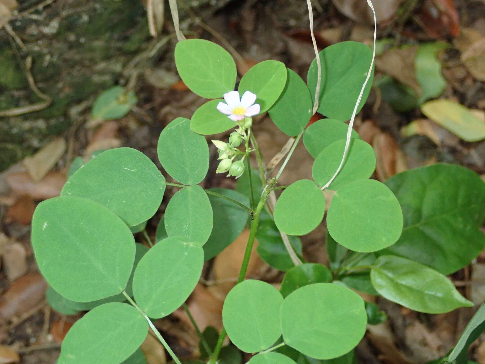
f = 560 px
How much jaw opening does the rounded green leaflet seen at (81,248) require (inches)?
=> 1.3 inches
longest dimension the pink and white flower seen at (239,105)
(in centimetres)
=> 1.2 centimetres
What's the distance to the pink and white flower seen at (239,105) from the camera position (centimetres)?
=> 15.9 centimetres
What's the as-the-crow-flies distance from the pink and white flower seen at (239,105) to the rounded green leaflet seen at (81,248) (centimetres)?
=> 5.9 centimetres
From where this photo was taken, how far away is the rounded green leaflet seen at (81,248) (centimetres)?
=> 15.3 centimetres
